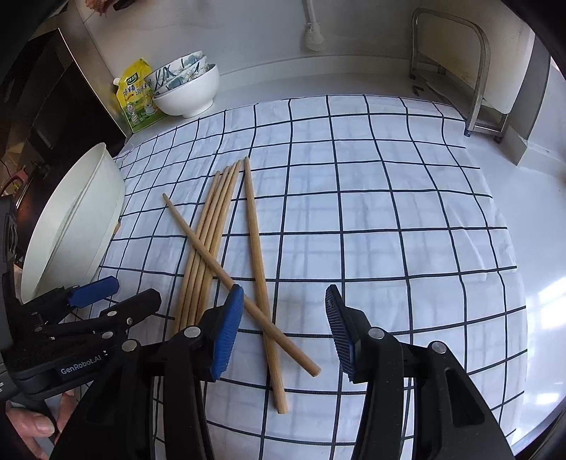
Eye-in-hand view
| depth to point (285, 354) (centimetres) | 12.9 |
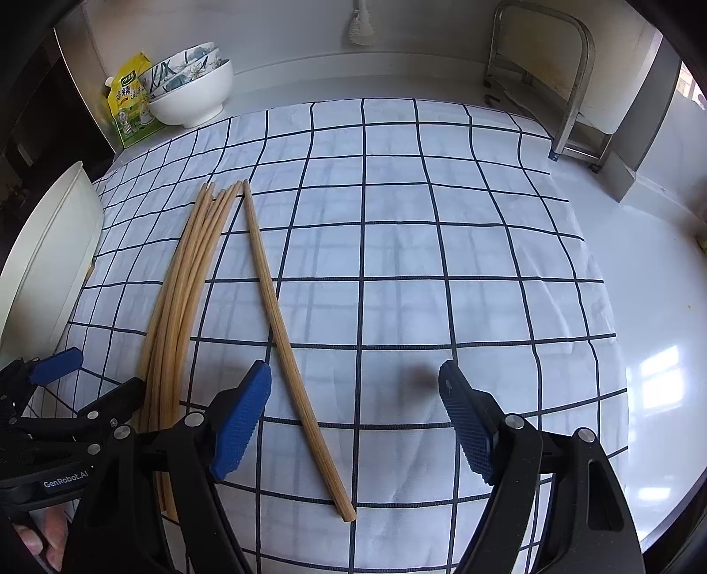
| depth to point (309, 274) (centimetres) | 15.1 |
